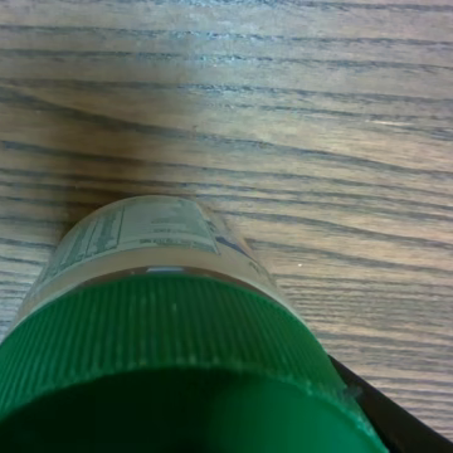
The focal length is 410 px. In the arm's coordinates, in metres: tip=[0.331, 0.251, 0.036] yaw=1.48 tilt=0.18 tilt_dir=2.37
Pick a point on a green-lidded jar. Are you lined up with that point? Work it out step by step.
Green-lidded jar: pixel (160, 357)
Spot straight below the gripper: (158, 294)
Offset right in the image ≈ -0.006 m
Offset up in the image ≈ 0.028 m (as if seen from straight overhead; perspective puts the point's pixel below the landing spot)
Image right, in the arm's axes = (cos(yaw), sin(yaw)) = (cos(1.48), sin(1.48)) = (0.091, 0.996)
Image up, in the arm's axes = (-sin(yaw), cos(yaw)) = (-0.996, 0.091)
Move = offset right * image right + offset up * image up = -0.006 * (0.091, 0.996) + 0.028 * (-0.996, 0.091) = (-0.028, -0.003) m
Goal = tip + move = (0.331, 0.251) + (-0.028, -0.003) = (0.303, 0.248) m
Length of the move = sqrt((-0.028)^2 + (-0.003)^2) = 0.028 m
Lined up (within 0.02 m)? 0.028 >= 0.02, so no
